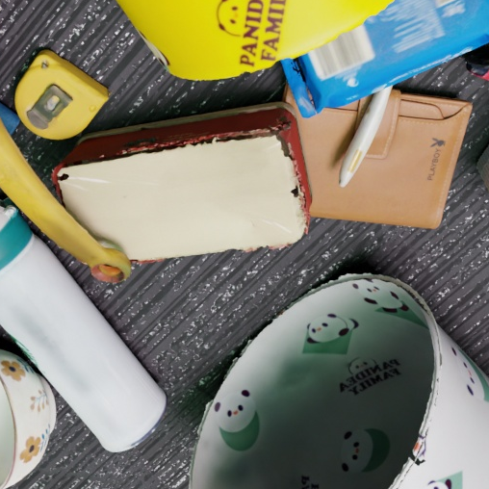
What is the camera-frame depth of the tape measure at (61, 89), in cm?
62.4
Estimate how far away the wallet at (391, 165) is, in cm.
63.8
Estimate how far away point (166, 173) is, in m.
0.569
